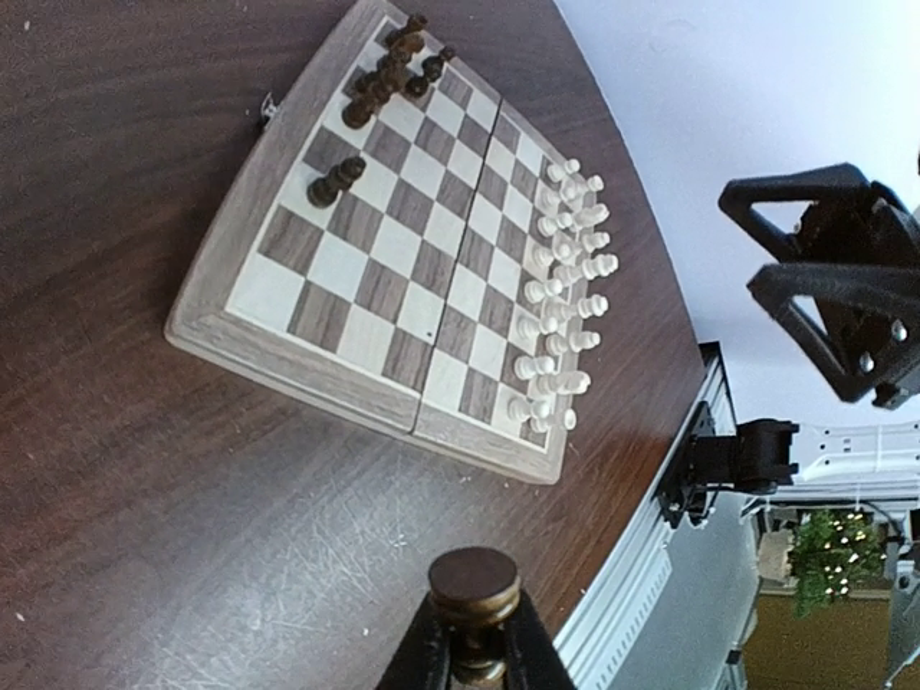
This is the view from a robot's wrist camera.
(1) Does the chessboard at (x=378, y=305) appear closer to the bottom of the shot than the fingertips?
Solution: No.
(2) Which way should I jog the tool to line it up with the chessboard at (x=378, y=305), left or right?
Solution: I'd say left.
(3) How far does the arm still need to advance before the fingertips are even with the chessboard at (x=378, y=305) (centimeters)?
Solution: Around 19 cm to go.
